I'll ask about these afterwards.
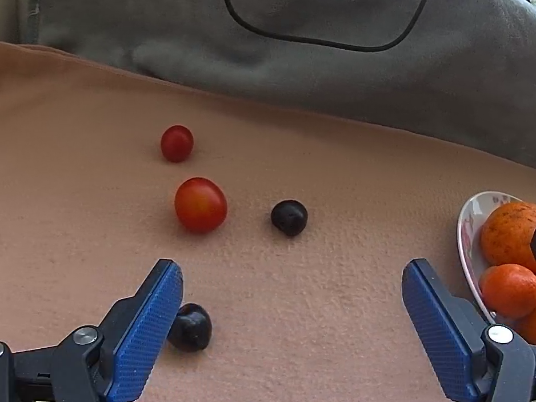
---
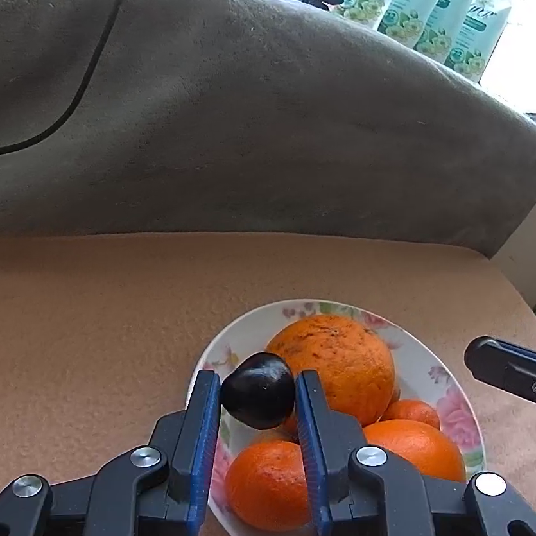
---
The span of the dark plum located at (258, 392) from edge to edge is 23 millimeters.
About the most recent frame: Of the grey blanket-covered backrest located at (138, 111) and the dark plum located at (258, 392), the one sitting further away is the grey blanket-covered backrest.
